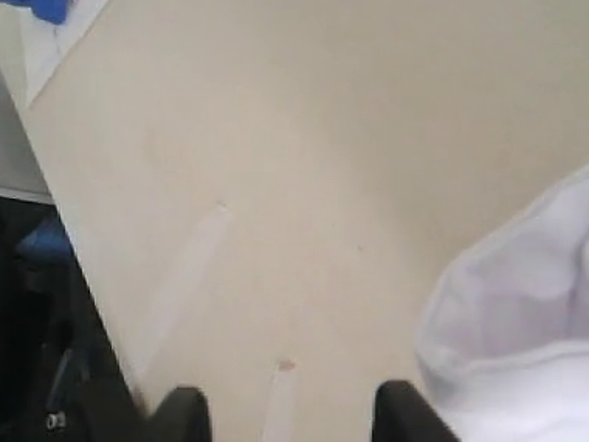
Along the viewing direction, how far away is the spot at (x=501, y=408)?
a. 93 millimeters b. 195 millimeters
b. 195 millimeters
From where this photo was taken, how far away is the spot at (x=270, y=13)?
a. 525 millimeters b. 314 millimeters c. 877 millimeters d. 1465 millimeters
b. 314 millimeters
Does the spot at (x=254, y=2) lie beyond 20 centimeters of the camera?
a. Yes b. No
a. Yes
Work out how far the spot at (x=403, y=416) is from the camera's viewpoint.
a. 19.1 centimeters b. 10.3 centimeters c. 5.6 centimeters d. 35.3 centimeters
b. 10.3 centimeters
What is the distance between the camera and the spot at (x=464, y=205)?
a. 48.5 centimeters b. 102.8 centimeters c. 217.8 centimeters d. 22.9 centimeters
d. 22.9 centimeters
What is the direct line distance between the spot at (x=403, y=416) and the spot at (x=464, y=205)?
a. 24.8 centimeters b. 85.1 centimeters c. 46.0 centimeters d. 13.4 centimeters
d. 13.4 centimeters
